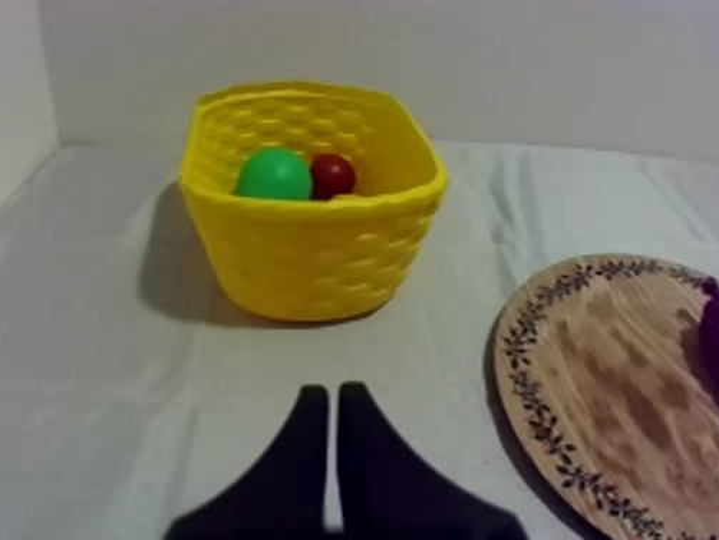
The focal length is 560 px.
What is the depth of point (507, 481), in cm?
30.8
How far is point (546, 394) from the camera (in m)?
0.356
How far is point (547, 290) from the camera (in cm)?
44.5
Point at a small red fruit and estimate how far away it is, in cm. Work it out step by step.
Location: (333, 174)
Edge pixels: (312, 177), (355, 175)
Size in pixels = sqrt((355 - 312)**2 + (177 - 175)**2) = 43 px
True size ~ 4.2 cm
Distance = focal length * true size / size in pixels = 560 * 4.2 / 43 = 54.7 cm
